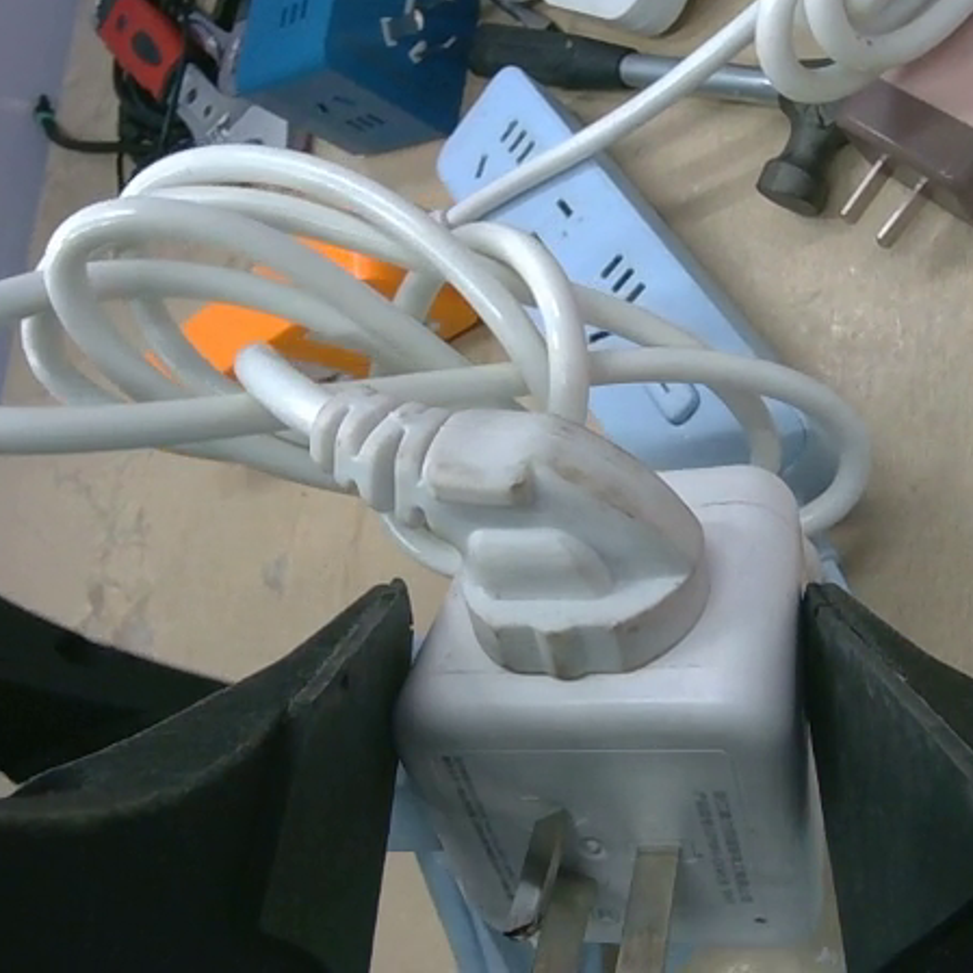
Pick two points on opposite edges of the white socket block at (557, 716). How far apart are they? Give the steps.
Actual size ≈ 5.3 cm
Edges: (396, 725), (799, 704)
Apparent size = √((799 − 396)² + (725 − 704)²) = 404 px
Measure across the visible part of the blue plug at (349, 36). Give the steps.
Actual size ≈ 7.9 cm
Edges: (248, 15), (467, 62)
Apparent size = √((467 − 248)² + (62 − 15)²) = 224 px
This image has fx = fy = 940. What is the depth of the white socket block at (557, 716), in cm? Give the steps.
Depth = focal length × actual size ÷ apparent size = 940 × 5.3 ÷ 404 = 12.3 cm
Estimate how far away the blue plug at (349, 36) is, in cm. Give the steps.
Depth = focal length × actual size ÷ apparent size = 940 × 7.9 ÷ 224 = 33.2 cm
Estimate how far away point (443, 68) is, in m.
0.341
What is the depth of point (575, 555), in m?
0.117
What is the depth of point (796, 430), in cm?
21.7
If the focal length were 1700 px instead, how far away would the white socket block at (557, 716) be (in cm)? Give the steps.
Depth = focal length × actual size ÷ apparent size = 1700 × 5.3 ÷ 404 = 22.3 cm
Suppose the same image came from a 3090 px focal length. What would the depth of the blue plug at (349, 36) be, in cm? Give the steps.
Depth = focal length × actual size ÷ apparent size = 3090 × 7.9 ÷ 224 = 109.0 cm
